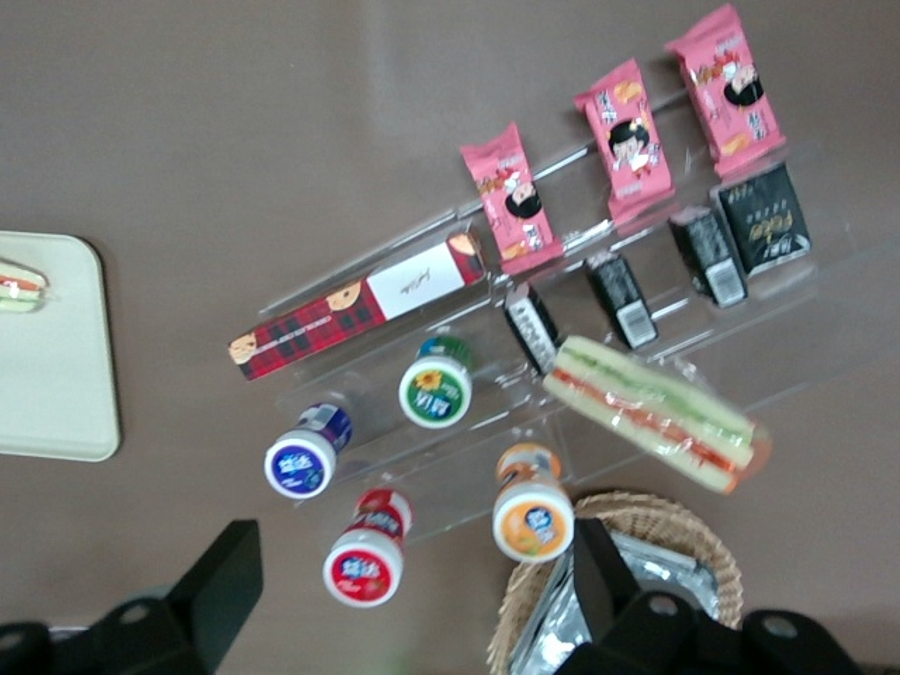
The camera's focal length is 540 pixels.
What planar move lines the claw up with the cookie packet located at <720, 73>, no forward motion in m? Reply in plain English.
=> It needs 0.222 metres to the right and 0.230 metres up.
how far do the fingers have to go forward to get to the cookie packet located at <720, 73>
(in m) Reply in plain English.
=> 0.313 metres more.
